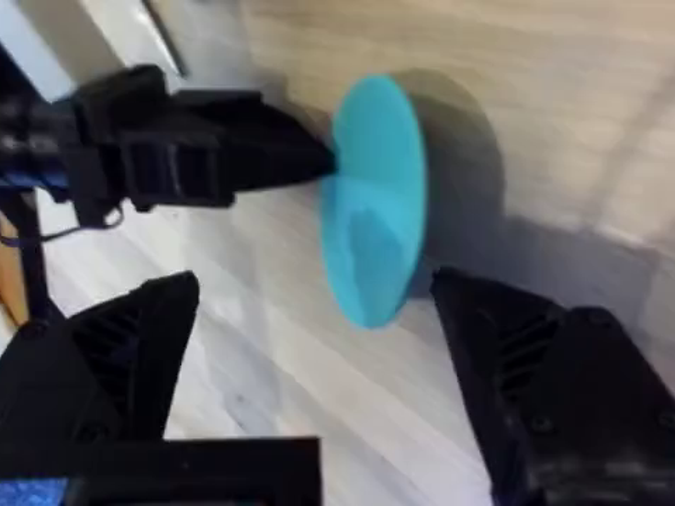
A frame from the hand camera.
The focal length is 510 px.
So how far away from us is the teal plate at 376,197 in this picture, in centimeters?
Around 23.0 cm.
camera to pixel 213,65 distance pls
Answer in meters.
0.341 m or so.
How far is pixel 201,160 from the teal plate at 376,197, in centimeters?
Straight line: 8.3 cm.
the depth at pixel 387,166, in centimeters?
Depth: 21.8 cm.
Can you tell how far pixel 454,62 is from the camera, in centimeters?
The camera is 22.2 cm from pixel 454,62.
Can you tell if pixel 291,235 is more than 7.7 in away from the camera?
Yes
